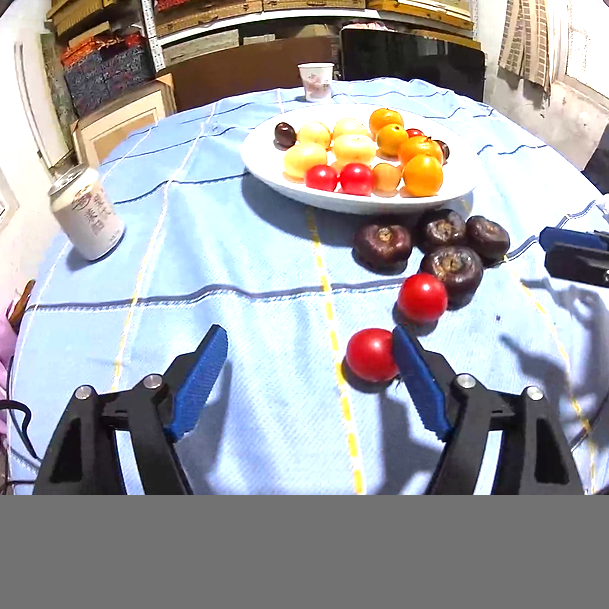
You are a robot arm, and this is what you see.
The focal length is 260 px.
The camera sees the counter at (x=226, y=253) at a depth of 201 millimetres.
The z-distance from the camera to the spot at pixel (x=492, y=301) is 150 millimetres.
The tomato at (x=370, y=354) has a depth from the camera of 114 millimetres.
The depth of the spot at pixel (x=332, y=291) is 171 millimetres.
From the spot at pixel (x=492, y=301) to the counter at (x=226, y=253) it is 205 millimetres.
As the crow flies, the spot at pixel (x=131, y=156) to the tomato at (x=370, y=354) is 506 millimetres.
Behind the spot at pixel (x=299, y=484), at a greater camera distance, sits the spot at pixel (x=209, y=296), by 80 millimetres.
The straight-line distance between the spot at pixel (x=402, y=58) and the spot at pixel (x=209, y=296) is 1501 millimetres.
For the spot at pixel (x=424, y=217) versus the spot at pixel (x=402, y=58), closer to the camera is the spot at pixel (x=424, y=217).
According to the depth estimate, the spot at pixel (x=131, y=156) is 396 millimetres from the camera.
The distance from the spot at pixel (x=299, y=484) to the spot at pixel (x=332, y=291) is 120 millimetres.
